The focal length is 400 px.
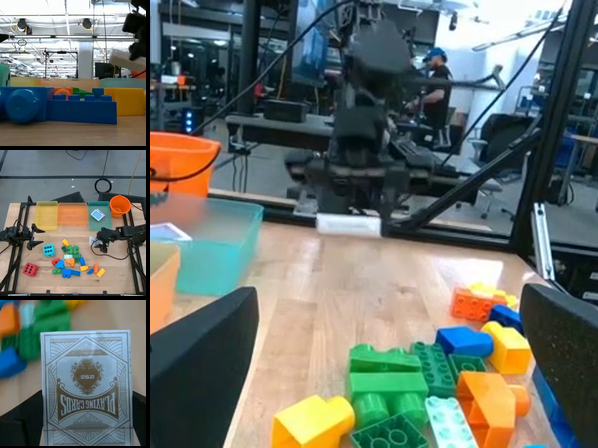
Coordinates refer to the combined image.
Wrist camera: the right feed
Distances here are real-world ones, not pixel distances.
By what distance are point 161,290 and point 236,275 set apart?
10.3 cm

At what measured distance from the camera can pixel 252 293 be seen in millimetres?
103

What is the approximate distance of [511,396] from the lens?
332 millimetres

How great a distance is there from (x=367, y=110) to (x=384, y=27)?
105mm

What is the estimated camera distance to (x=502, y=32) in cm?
431.6

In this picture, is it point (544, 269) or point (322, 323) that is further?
point (544, 269)

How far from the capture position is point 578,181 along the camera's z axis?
4726 mm

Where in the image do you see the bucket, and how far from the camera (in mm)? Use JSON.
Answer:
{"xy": [163, 158], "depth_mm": 570}

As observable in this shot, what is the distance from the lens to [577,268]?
80.7 cm

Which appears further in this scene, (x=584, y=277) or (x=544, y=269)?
(x=584, y=277)

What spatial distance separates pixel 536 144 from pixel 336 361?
0.552 metres

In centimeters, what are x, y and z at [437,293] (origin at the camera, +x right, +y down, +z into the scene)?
(8.6, 9.7, 56.8)

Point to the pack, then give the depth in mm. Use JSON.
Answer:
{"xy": [347, 223], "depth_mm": 462}

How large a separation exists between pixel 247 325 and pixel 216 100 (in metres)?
5.007

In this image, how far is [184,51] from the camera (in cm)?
430.7

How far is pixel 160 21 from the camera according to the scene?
412.4 centimetres

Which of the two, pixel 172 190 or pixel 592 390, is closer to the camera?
pixel 592 390

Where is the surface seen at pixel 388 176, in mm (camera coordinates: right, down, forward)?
(16, -56, 476)

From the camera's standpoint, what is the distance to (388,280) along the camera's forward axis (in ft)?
1.910
